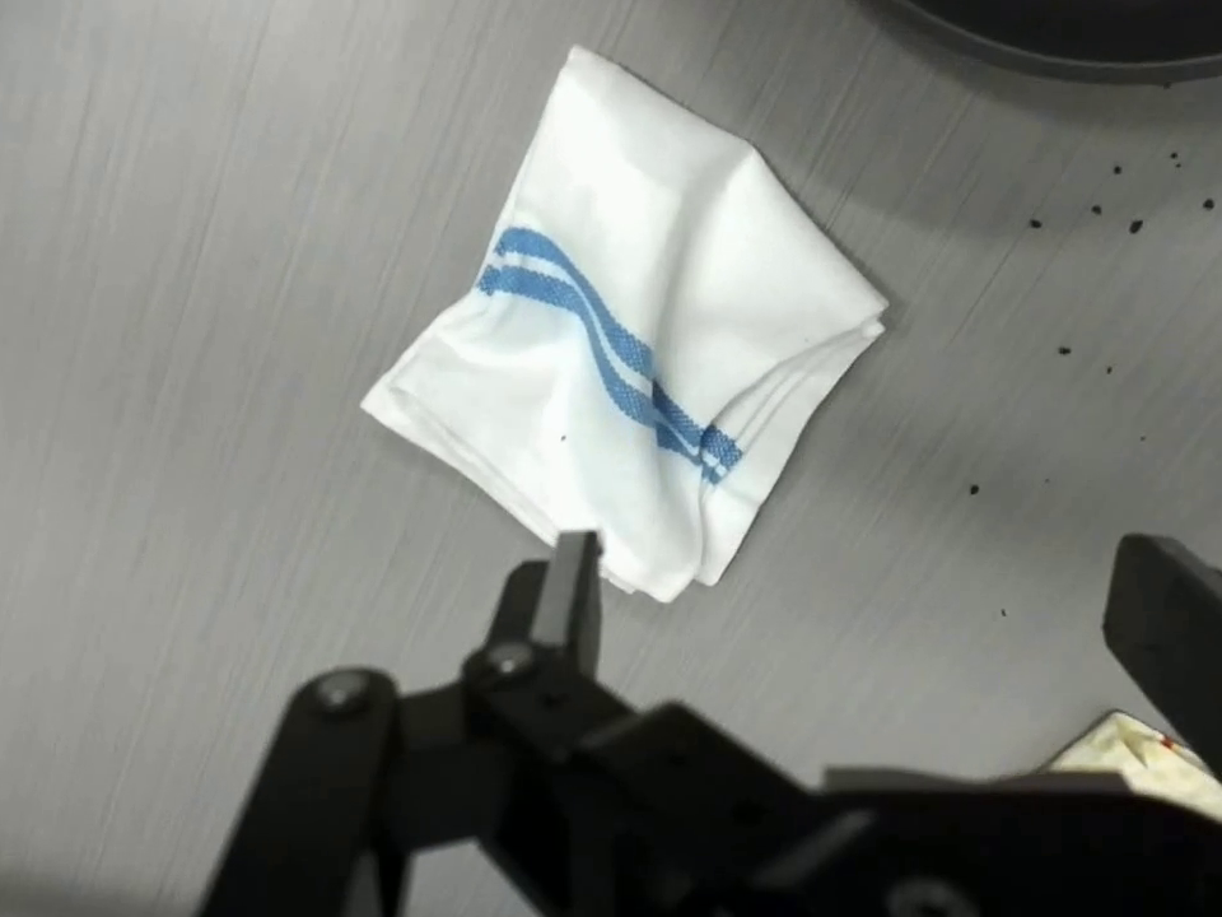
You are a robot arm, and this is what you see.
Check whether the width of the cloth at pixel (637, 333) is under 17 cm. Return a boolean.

true

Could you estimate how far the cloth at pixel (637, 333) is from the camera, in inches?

12.6 in

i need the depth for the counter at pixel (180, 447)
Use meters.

0.364 m

